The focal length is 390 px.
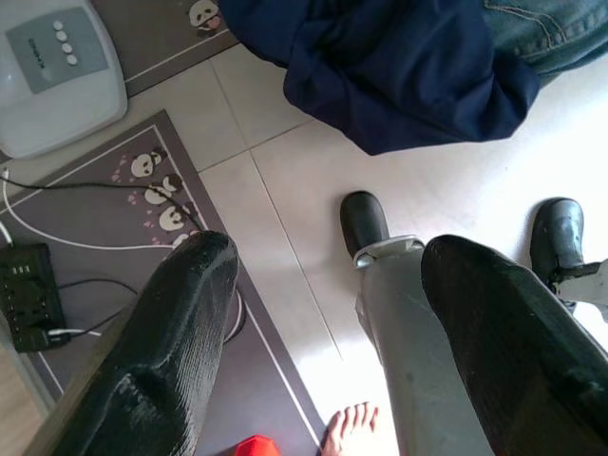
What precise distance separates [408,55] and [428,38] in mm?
18

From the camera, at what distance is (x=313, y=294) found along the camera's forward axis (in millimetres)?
680

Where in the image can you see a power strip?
(24, 294)

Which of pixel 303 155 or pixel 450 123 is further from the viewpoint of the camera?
pixel 303 155

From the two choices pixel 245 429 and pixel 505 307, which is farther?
pixel 245 429

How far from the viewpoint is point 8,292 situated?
668mm

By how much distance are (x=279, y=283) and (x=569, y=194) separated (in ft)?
1.630

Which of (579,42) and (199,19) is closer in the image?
(579,42)

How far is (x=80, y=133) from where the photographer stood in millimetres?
637

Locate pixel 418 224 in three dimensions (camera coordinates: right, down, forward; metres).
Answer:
(0.183, -0.005, 0.642)

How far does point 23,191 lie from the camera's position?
686 millimetres

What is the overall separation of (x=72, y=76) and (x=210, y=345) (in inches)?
26.84

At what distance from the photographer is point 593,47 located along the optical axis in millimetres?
289

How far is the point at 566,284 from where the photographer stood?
575 millimetres

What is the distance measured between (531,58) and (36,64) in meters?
0.676

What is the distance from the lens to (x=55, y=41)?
0.583m

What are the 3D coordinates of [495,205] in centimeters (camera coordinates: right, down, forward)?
(30.3, -3.6, 62.1)

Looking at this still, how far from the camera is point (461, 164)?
620 millimetres
